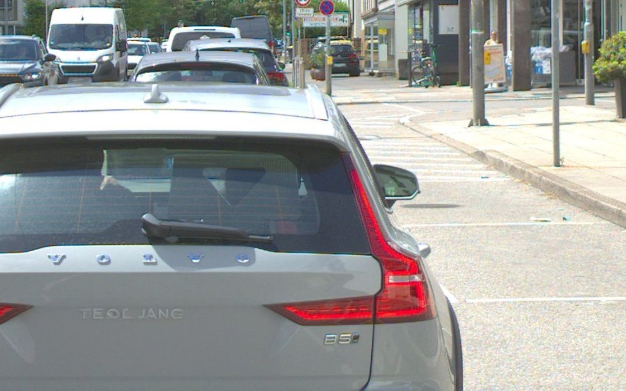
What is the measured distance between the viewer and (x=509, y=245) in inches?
674

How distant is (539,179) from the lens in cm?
2376

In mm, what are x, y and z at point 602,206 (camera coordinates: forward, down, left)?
(20056, 92, -2628)

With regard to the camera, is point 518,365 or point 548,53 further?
point 548,53

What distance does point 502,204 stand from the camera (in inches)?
822

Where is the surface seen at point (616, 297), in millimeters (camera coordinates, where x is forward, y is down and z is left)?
(13932, 632, -1910)

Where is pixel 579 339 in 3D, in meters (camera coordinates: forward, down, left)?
(12.00, 0.78, -1.44)

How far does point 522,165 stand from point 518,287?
10.8 metres

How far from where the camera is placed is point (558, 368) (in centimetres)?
1107

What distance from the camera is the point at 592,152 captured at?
26.1 metres

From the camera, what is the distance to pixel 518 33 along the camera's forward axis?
181 ft

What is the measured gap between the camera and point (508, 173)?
81.8ft

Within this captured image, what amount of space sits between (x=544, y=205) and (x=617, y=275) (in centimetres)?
564

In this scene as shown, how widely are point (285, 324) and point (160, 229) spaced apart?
7.10 ft

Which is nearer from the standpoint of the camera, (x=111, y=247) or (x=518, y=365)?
(x=111, y=247)

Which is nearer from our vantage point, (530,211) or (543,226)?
(543,226)

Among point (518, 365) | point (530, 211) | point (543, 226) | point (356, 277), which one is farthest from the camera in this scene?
point (530, 211)

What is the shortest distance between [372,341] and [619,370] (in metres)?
5.31

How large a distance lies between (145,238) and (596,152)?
18.7 meters

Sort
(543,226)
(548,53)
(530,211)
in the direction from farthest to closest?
(548,53)
(530,211)
(543,226)

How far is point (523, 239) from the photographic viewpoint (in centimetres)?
1753

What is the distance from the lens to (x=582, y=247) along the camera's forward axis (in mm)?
16915

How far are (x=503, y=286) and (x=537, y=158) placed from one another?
11010mm
